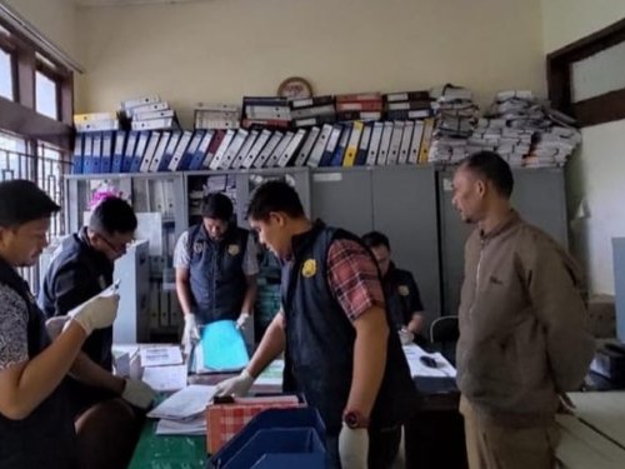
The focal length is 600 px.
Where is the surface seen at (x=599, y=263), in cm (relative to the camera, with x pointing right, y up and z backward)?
(190, -19, -409)

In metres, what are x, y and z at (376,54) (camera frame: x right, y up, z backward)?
(0.47, 1.32, -4.41)

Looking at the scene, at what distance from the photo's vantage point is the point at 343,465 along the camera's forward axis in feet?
5.11

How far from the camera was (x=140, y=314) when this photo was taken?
3627 mm

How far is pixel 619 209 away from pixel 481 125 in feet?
3.25

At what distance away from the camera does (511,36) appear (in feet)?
14.5

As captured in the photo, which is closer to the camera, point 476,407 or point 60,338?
point 60,338

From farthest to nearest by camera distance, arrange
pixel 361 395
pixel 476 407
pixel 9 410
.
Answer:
pixel 476 407 > pixel 361 395 > pixel 9 410

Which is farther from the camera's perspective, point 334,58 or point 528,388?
point 334,58

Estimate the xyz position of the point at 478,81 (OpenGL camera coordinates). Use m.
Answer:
(1.20, 1.11, -4.42)

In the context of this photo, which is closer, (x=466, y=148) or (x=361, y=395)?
(x=361, y=395)

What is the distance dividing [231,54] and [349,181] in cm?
134

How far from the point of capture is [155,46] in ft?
14.3

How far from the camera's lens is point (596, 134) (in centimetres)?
399

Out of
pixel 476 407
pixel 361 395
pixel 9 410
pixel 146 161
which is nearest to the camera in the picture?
pixel 9 410

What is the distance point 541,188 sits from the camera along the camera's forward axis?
412 centimetres

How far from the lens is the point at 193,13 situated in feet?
14.3

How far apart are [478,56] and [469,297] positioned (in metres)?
2.98

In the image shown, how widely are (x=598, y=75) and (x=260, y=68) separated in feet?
7.53

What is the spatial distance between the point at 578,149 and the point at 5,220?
152 inches

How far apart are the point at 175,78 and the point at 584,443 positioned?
3.62 metres

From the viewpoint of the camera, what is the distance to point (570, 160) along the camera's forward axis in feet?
14.0

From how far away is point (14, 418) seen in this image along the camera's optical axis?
1.22m
